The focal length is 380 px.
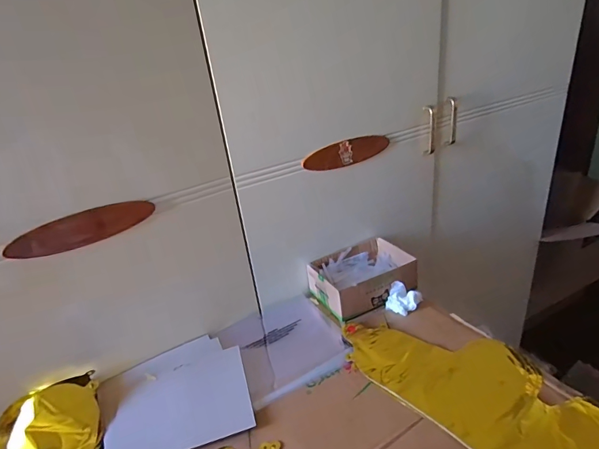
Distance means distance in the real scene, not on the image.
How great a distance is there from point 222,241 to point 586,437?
23.96 inches

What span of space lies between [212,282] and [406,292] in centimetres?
36.8

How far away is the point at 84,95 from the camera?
65.0 centimetres

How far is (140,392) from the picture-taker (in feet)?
1.97

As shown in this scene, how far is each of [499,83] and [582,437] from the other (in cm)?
99.0

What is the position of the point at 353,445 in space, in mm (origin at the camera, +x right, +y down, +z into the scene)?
(71, 290, 496)

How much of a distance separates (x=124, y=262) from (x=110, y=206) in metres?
0.15

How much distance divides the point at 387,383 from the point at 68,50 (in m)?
0.74

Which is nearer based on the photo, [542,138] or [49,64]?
[49,64]

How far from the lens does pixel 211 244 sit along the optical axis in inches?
28.29

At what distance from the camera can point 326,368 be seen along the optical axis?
0.62 m

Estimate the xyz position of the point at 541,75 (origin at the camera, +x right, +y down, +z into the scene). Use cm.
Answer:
(66.0, -40.6, 103.4)

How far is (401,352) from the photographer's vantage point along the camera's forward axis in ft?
2.02

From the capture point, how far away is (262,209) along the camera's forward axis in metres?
0.74

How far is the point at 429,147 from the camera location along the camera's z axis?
805 millimetres

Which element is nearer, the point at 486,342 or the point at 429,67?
the point at 486,342

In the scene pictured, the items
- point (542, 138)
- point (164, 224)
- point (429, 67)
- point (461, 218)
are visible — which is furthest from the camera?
point (461, 218)

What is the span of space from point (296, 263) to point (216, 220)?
0.20m

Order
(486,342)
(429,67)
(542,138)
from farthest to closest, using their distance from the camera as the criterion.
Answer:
(542,138) > (429,67) > (486,342)

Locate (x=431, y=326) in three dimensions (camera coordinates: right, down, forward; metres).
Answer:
(0.239, 0.185, 0.688)

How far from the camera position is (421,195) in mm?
874

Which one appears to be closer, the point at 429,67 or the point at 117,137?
the point at 117,137

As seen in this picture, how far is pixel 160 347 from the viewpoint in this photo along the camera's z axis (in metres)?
0.67
